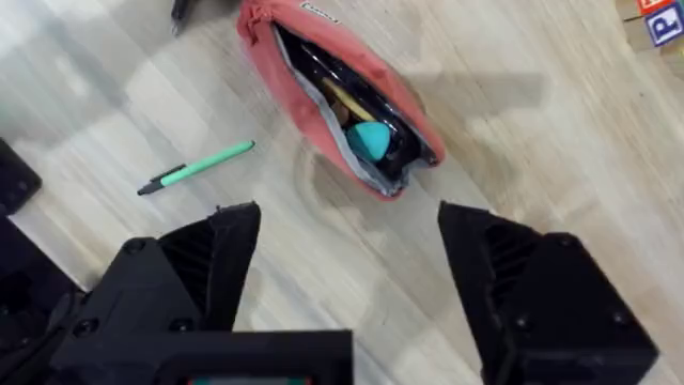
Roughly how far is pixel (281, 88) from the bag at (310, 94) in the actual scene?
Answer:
roughly 2.9 cm
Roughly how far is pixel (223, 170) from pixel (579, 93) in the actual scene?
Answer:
roughly 37.7 cm
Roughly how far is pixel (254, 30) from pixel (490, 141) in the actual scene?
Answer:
roughly 25.2 cm
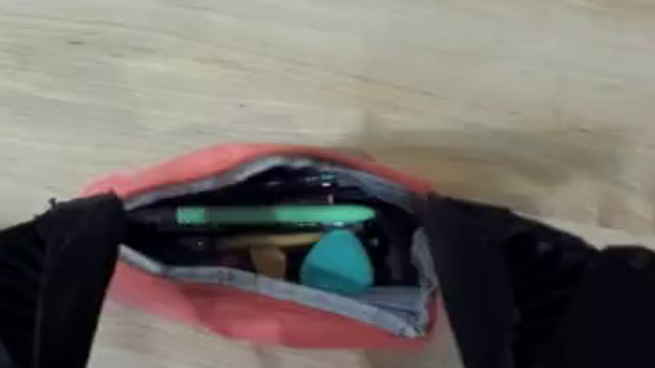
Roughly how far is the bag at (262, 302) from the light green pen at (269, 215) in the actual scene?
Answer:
roughly 5.8 cm
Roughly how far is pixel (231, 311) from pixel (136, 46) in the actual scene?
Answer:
roughly 19.5 cm
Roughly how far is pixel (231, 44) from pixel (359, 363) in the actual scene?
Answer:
roughly 22.0 cm
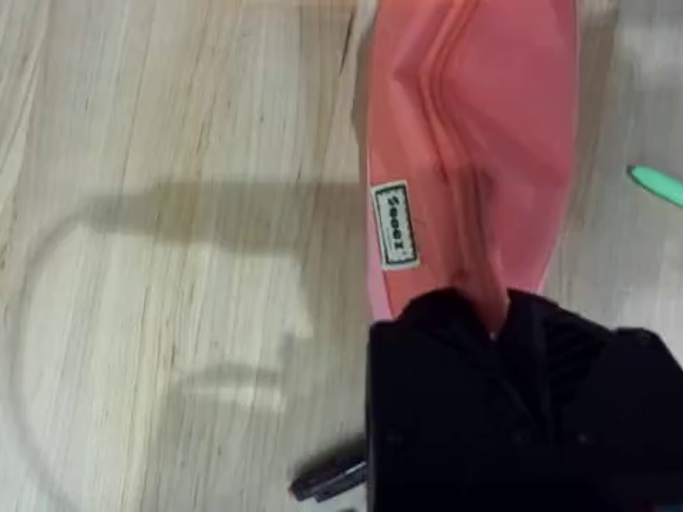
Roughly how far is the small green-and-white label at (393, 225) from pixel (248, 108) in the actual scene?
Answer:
roughly 10.3 cm
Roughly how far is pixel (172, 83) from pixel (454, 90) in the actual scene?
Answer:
roughly 13.4 cm
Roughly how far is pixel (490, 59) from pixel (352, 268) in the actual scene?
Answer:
roughly 11.1 cm
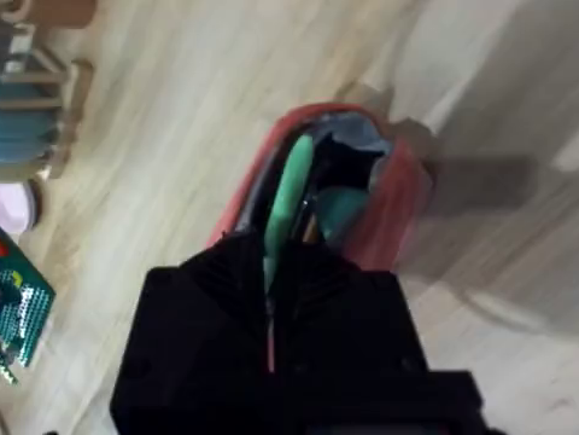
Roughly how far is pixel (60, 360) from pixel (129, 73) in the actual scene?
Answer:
roughly 37.3 cm
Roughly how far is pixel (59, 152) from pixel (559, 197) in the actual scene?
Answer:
roughly 40.4 cm
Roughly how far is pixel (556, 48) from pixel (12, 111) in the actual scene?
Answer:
roughly 37.4 cm
